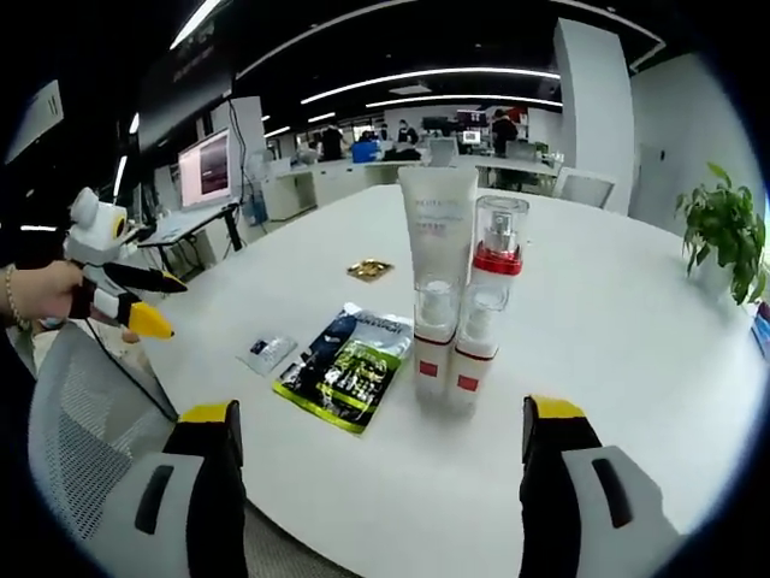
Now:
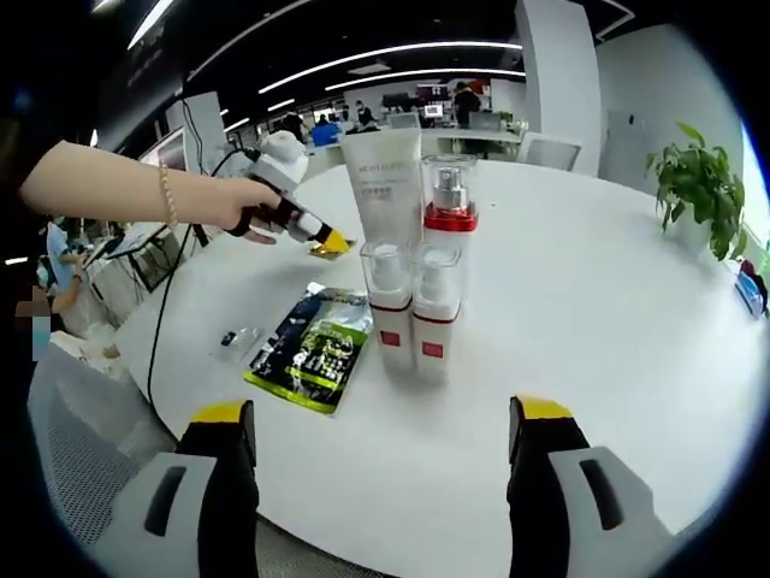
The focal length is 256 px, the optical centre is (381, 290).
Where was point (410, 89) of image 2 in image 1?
[450, 113]
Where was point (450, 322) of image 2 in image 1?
[489, 359]
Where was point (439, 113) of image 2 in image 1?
[477, 140]
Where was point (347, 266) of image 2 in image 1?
[383, 290]
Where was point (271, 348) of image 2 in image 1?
[303, 363]
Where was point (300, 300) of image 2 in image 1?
[335, 319]
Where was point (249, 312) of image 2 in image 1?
[281, 323]
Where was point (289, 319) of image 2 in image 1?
[323, 336]
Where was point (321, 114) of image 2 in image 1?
[362, 131]
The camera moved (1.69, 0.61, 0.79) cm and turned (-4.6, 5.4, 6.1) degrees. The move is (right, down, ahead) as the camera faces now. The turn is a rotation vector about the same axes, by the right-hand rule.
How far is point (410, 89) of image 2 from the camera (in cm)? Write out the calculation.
Same point in image 1: (450, 113)
Lens distortion: too large to triangulate
Depth by eye ≈ 397.1 cm
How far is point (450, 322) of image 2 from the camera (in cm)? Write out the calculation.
Same point in image 1: (489, 359)
Lens distortion: too large to triangulate
Depth by eye ≈ 15.3 cm
